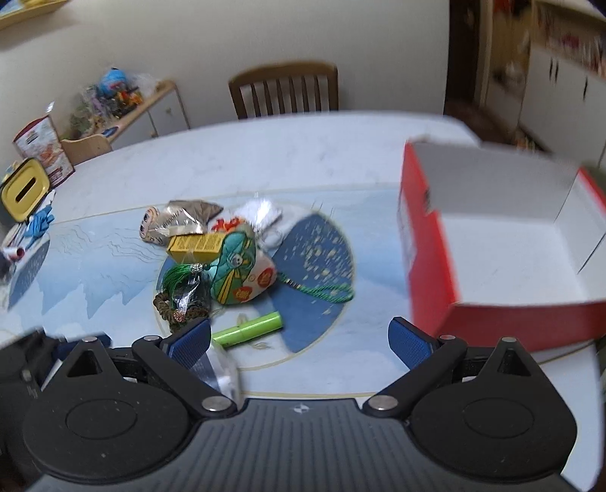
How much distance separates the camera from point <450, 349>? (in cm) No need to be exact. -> Around 8 centimetres
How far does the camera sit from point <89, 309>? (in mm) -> Around 314 millimetres
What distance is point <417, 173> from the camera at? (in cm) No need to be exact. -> Around 25 centimetres
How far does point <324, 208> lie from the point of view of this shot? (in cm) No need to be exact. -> Around 39 centimetres
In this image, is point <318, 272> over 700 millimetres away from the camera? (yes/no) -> No
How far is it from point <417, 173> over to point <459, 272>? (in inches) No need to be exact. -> Around 5 inches
